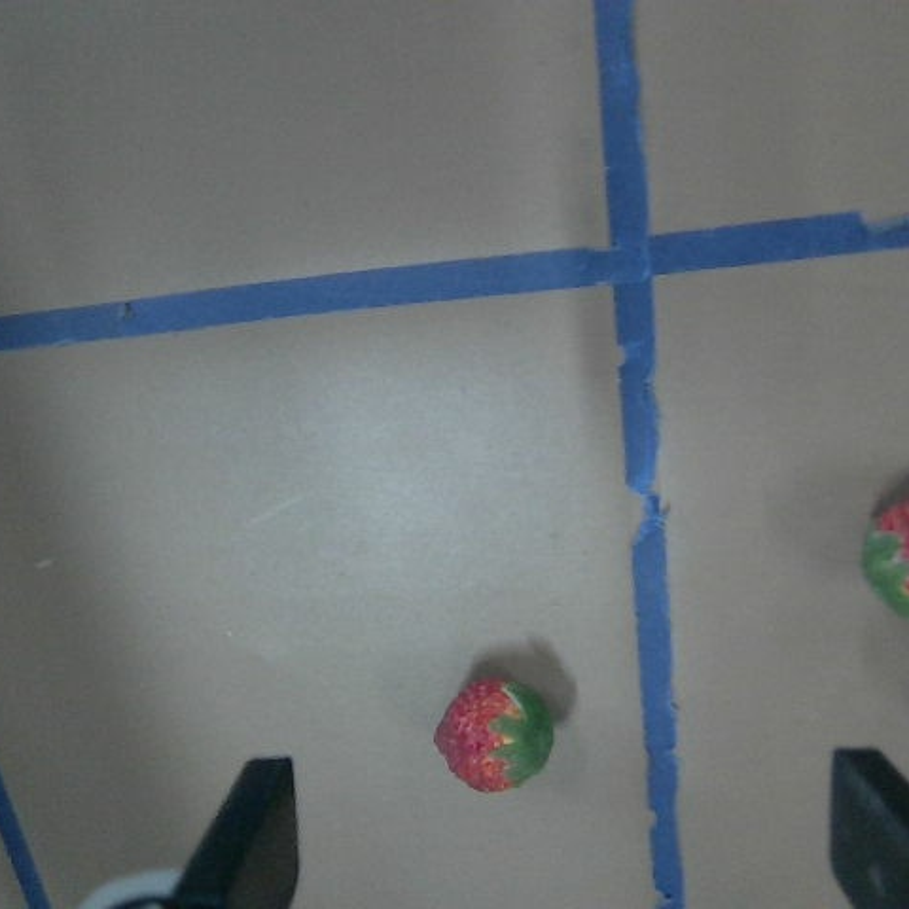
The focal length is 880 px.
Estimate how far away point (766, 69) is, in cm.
19.8
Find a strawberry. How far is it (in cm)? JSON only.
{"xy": [495, 730], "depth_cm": 24.4}
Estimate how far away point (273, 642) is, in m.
0.273
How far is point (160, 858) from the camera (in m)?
0.314
